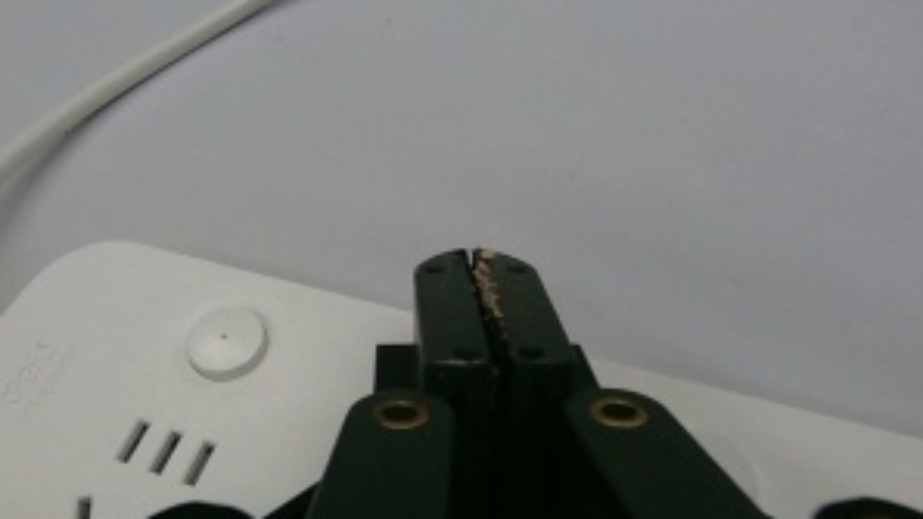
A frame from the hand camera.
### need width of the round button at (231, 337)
14 mm

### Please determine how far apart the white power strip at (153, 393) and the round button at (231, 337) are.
16 mm

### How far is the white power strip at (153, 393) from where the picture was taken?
119 mm

